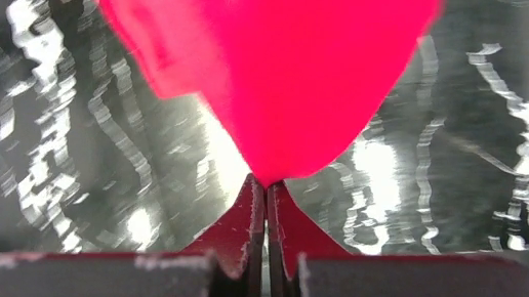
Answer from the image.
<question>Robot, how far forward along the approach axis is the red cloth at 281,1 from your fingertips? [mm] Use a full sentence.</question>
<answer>Looking down the gripper's axis, the fingertips are behind the red cloth at 281,1 by 97 mm.</answer>
